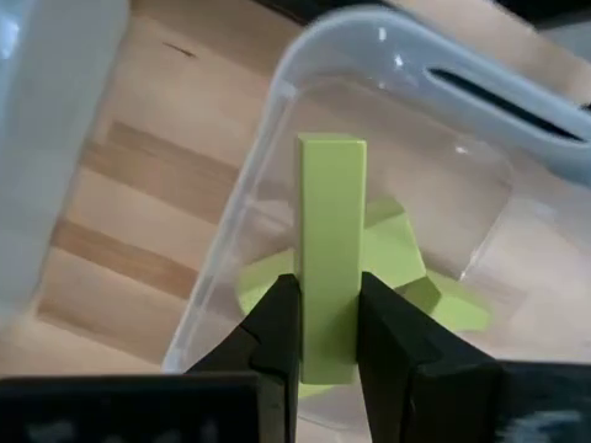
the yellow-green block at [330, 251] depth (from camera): 8.9 cm
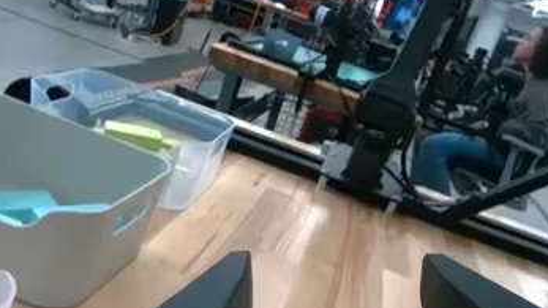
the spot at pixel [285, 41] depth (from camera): 230.7 cm
